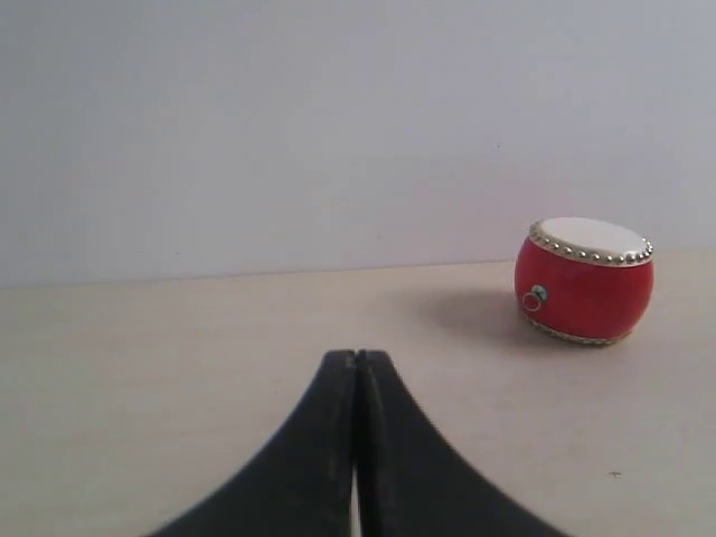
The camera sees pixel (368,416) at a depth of 9cm.
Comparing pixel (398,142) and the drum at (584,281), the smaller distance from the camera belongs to the drum at (584,281).
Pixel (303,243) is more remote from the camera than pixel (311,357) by 16cm.
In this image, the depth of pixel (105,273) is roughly 65cm.
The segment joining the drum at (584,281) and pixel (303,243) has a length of 33cm.
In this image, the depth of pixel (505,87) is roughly 66cm.
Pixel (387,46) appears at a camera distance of 61cm.
